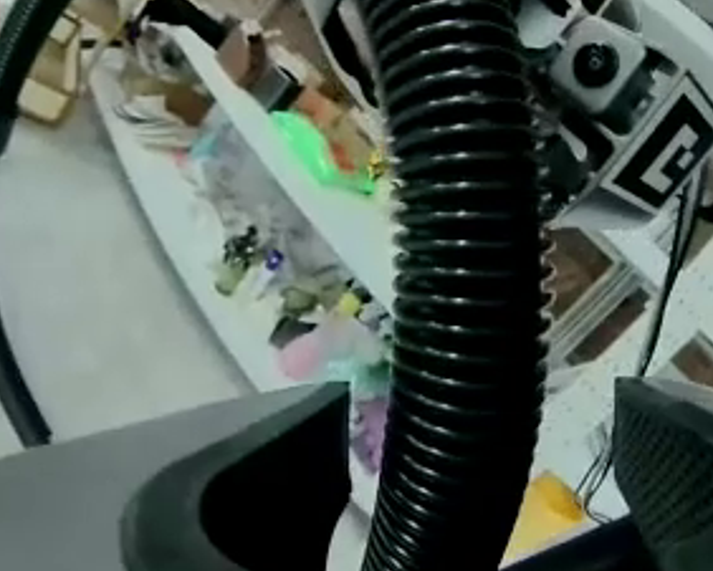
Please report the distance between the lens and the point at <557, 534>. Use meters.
0.767 m
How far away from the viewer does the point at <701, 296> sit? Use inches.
21.0 in
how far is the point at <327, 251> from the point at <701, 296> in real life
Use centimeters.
127.7 cm
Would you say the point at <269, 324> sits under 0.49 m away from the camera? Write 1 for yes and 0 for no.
0
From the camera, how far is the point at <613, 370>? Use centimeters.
62.9 cm
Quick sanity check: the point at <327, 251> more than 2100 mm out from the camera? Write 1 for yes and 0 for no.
0
